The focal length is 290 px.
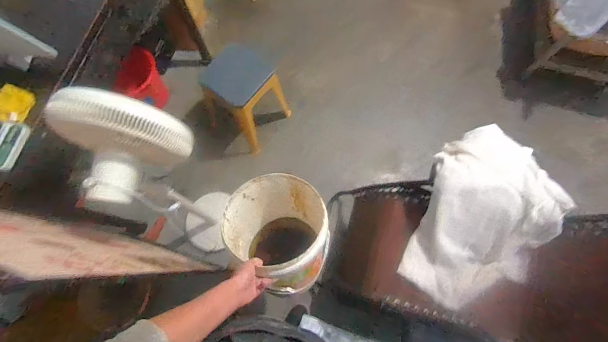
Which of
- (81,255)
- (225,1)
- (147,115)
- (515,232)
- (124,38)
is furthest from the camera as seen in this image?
(225,1)

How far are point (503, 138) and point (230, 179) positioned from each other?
149.8 centimetres

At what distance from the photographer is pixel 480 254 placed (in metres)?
1.146

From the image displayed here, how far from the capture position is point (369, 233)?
1.382 m

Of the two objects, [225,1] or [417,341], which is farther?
[225,1]

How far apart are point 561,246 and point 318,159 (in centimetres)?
132.3

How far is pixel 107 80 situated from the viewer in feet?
3.921

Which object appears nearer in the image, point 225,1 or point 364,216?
point 364,216

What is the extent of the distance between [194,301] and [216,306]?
0.045m

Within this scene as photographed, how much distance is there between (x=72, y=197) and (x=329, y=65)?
167.0 centimetres

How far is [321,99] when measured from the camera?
6.534 ft

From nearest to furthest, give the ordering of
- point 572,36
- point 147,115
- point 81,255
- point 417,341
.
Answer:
point 81,255 < point 147,115 < point 417,341 < point 572,36

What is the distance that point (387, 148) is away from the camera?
1.896 metres

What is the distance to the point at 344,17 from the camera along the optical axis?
2155 mm

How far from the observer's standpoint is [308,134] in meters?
2.022

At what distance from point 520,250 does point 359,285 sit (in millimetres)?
665

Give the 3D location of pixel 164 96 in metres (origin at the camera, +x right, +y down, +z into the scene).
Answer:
(-0.913, -0.487, 1.869)

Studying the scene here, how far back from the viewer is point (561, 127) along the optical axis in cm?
189.5

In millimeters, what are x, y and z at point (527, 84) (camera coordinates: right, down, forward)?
(1584, -613, 2057)

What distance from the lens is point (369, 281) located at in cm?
131.2

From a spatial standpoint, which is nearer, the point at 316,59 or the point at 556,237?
the point at 556,237

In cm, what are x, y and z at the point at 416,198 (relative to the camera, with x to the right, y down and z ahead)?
(46.6, 11.4, 119.7)

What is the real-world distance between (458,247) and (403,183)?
322mm
